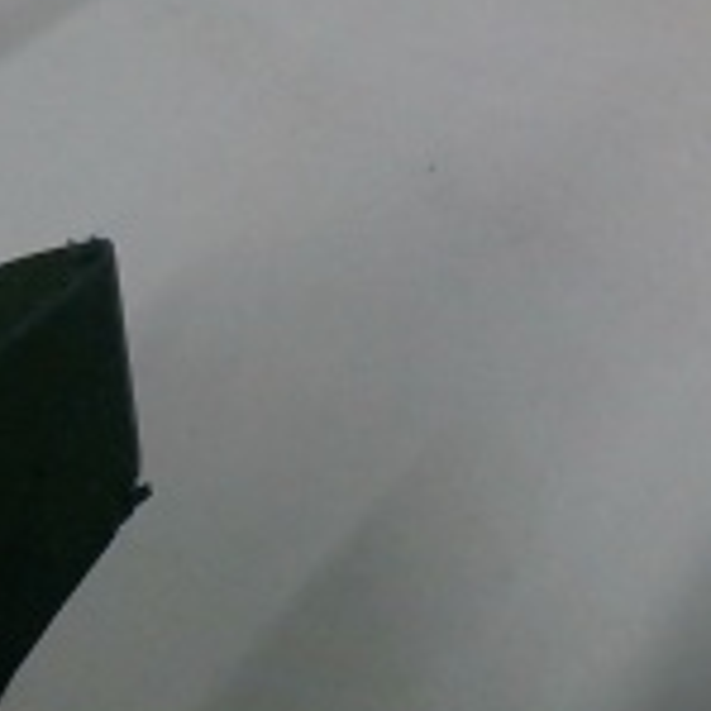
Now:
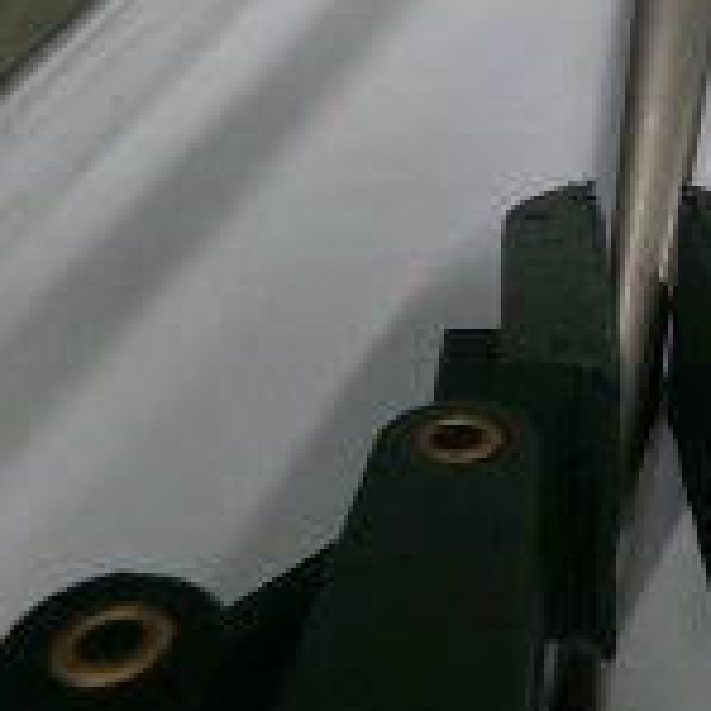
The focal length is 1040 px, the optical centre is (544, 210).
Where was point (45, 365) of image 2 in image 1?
out of view
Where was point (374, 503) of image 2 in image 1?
on the gripper
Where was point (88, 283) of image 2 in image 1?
out of view
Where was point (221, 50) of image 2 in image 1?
out of view
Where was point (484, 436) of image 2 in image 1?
on the gripper
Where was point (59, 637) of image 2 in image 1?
on the gripper
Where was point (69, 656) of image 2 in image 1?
on the gripper
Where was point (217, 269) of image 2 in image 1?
out of view
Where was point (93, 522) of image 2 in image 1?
out of view
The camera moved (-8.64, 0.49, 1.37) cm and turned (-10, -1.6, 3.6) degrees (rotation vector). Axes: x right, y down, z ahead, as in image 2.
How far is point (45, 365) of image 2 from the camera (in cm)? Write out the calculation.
In image 1: out of view, so can't triangulate
Depth by eye: about 11.1 cm
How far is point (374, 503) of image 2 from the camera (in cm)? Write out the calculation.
In image 1: it moves with the camera, so can't triangulate
Depth by eye: about 6.3 cm
